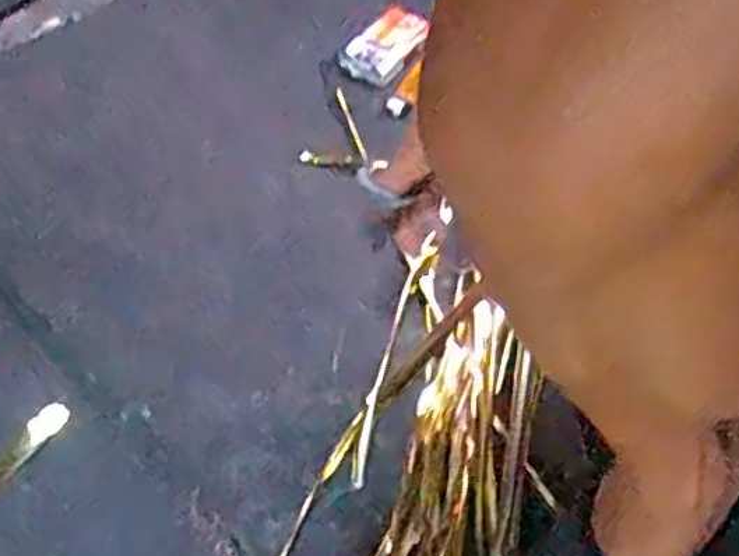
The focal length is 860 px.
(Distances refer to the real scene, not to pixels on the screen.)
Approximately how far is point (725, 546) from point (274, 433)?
0.32 metres

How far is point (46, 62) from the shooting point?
34.41 inches

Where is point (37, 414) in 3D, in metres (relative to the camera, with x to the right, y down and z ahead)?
(-0.244, 0.100, 0.632)

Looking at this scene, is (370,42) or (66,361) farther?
(370,42)

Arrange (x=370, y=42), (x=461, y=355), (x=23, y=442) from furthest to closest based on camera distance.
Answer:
(x=370, y=42)
(x=461, y=355)
(x=23, y=442)

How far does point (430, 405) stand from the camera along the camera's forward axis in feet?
2.17

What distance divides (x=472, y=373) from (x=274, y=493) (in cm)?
17.7

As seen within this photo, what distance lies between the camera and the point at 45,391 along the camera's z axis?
2.105ft

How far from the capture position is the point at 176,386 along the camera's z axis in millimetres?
666

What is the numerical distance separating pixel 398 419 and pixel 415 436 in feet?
0.06

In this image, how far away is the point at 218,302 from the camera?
2.330ft

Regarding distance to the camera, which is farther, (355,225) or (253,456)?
(355,225)

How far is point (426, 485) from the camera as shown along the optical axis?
24.66 inches

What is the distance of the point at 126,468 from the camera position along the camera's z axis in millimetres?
627

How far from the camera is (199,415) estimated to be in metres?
0.66

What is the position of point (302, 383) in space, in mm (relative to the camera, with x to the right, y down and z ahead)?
(-53, 83, 677)

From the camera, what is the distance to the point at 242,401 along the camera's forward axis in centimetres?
66.8

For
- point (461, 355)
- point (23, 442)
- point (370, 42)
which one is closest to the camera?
point (23, 442)

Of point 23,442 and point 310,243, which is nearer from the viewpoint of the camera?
point 23,442

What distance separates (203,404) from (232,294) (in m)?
0.10

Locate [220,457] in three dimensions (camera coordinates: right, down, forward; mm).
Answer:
(-111, 133, 640)

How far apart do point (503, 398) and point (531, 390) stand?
0.02 meters

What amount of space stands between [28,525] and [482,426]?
0.33m
